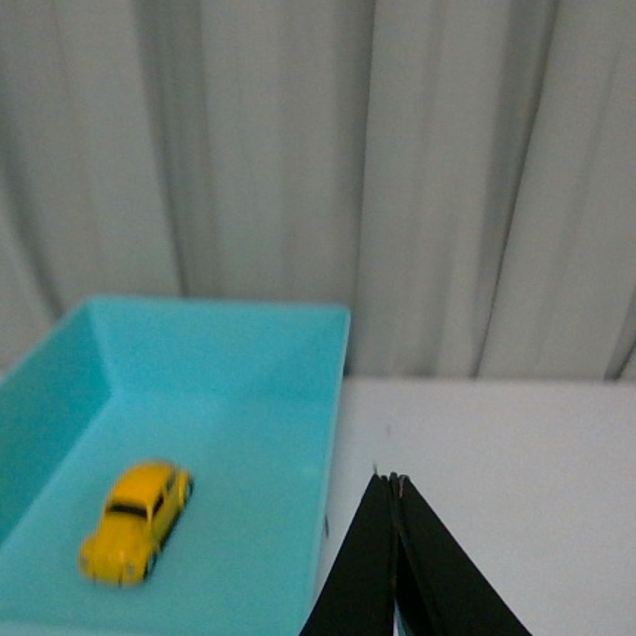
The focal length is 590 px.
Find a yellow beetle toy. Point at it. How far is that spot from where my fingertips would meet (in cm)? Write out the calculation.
Where the fingertips would meet: at (376, 479), depth ≈ 10.2 cm
Yellow beetle toy: at (136, 521), depth ≈ 38.7 cm
Ahead = object depth - fingertip depth = 38.7 - 10.2 = 28.5 cm
Right of the fingertips ≈ -13.2 cm
Down from the fingertips ≈ 8.8 cm
Straight-line distance = sqrt(ahead^2 + right^2 + down^2) = sqrt(28.5^2 + (-13.2)^2 + 8.8^2) = 32.6 cm
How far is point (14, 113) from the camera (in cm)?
47.1
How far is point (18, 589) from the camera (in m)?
0.379
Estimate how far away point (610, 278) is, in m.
0.521
